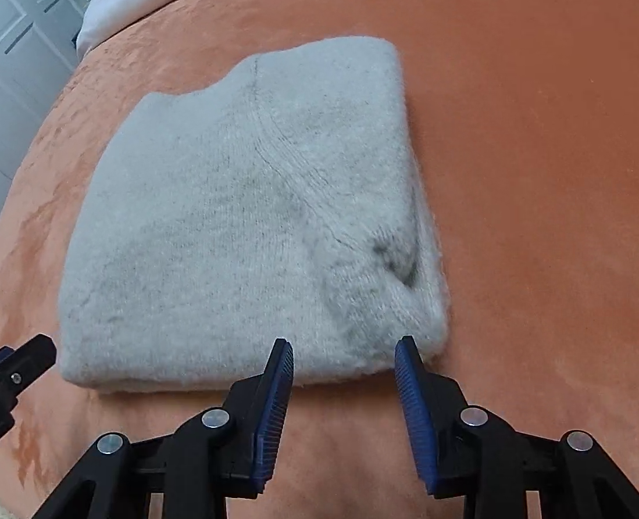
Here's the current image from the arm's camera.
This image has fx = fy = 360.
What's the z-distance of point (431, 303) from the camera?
Its depth is about 14 cm.

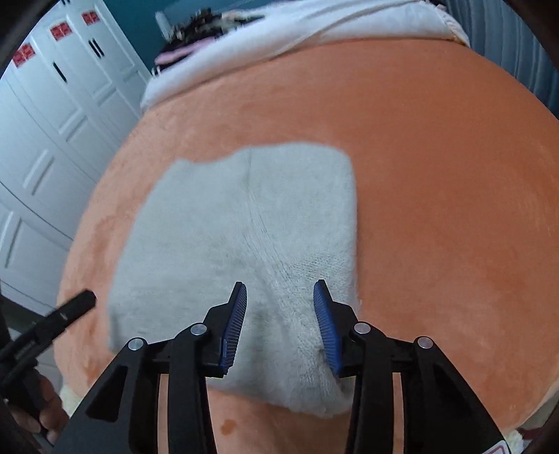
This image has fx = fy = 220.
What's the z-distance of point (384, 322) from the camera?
Its depth is about 17 cm.

